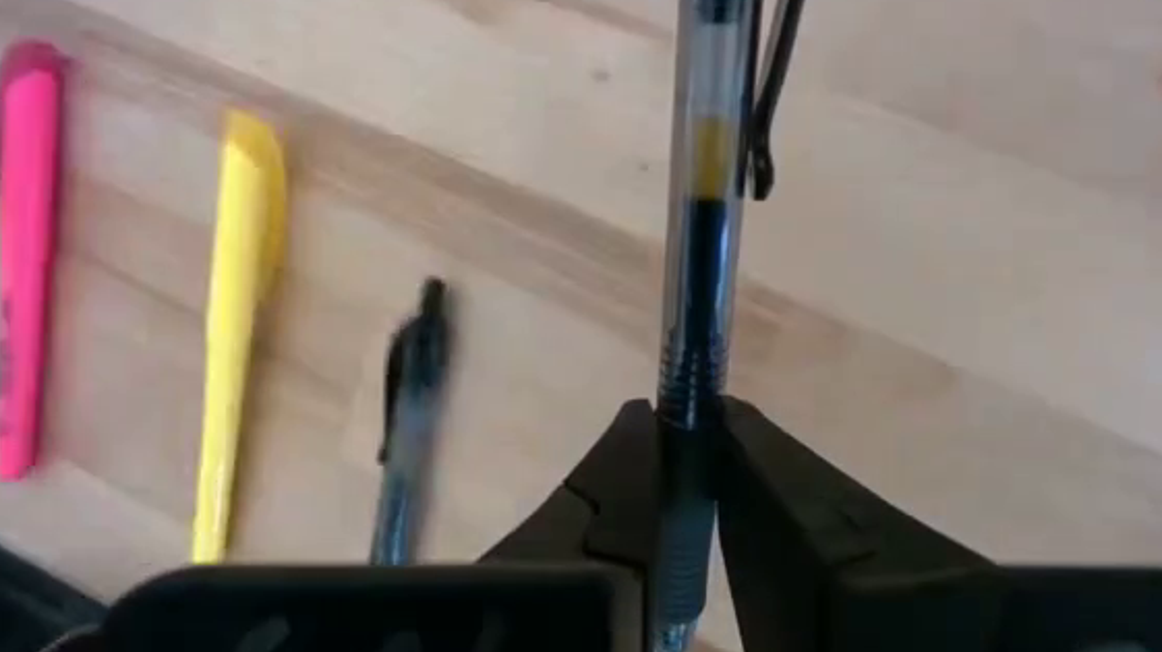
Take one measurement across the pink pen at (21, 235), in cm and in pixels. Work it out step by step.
Actual size ~ 14.5 cm
Endpoints: (11, 479), (29, 43)
Apparent size = sqrt((29 - 11)**2 + (479 - 43)**2) = 436 px
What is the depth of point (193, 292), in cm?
20.7
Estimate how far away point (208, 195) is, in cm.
20.2
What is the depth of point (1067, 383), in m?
0.170
